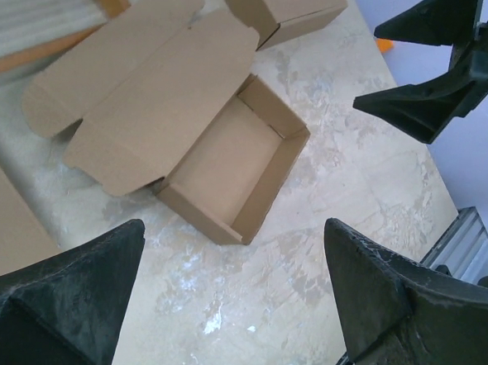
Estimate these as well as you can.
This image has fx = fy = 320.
| the paper box at (16,242) left-right relation to gripper | left |
| the paper box at (16,242) depth along approach from the jaw tips (cm) | 4.3 |
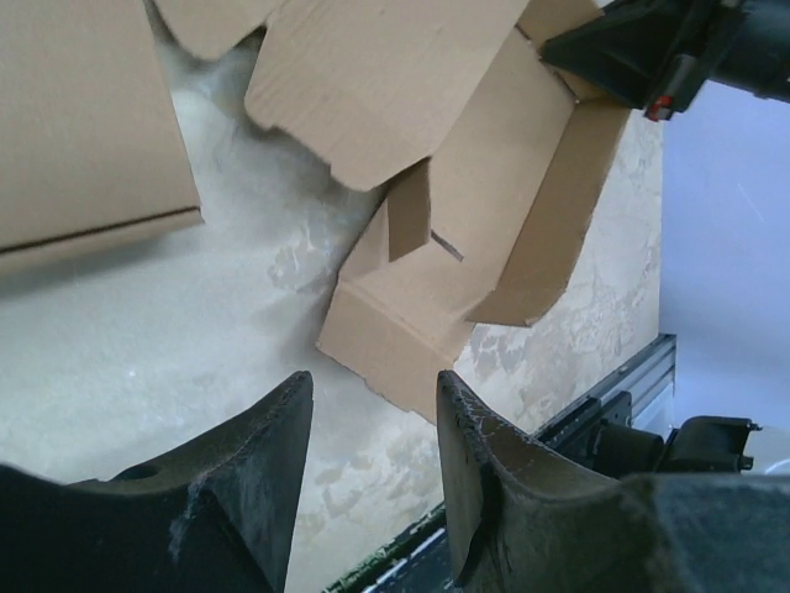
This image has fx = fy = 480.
| the box at (96,173) left-right relation to gripper | left |
| the box at (96,173) depth along approach from the jaw tips (cm) | 5.0 |
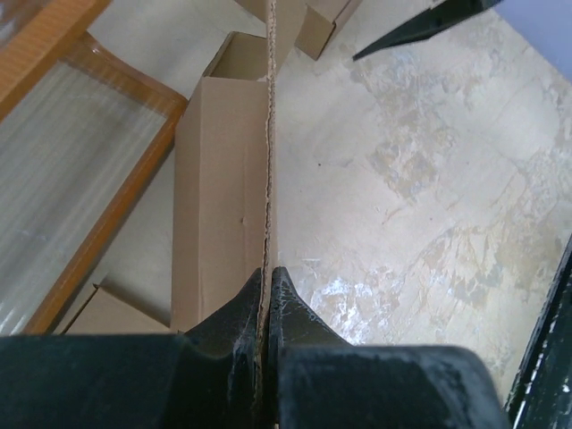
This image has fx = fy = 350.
| the paper box at (326,17) left-right relation to gripper | right |
| the paper box at (326,17) depth along approach from the jaw tips (cm) | 33.0 |
